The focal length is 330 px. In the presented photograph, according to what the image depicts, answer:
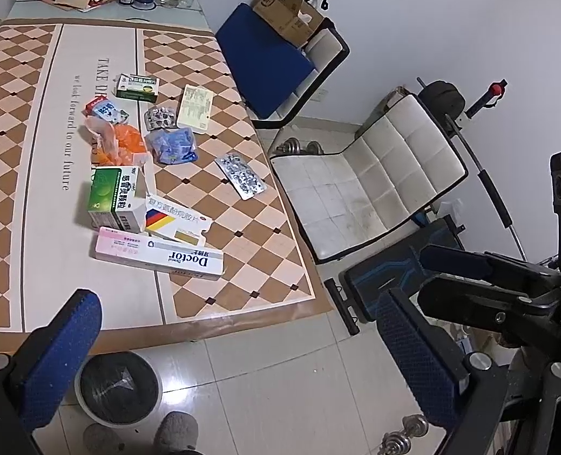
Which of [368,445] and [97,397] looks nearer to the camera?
[97,397]

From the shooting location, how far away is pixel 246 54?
1.17 metres

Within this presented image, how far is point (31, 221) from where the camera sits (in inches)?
16.91

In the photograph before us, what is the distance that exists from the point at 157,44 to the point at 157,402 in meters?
1.02

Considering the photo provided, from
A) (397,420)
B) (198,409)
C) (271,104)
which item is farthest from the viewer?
(397,420)

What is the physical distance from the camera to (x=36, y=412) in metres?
0.07

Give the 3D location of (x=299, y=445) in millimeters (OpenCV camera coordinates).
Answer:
(108, 905, 1151)

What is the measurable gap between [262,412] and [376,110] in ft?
6.65

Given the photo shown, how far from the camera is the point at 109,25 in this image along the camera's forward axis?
721 mm

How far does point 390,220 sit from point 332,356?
66.0 centimetres

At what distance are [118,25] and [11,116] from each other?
0.46 m

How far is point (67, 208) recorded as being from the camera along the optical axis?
1.554 feet

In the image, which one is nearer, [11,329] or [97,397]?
[11,329]

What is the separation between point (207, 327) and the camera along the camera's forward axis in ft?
1.68

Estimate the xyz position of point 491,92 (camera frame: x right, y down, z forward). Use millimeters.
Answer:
(1314, -761, 1582)

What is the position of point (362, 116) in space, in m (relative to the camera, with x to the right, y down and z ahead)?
(0.604, -0.786, 2.240)

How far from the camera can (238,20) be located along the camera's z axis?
1134mm

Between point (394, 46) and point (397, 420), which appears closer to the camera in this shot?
point (397, 420)

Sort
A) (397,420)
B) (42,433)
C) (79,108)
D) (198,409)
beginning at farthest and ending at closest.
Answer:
(397,420) > (198,409) > (42,433) > (79,108)

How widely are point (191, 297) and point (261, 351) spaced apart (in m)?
0.85

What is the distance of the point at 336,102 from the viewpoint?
1.99 meters

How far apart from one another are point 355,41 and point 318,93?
16.45 inches

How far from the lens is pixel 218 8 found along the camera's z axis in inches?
43.45
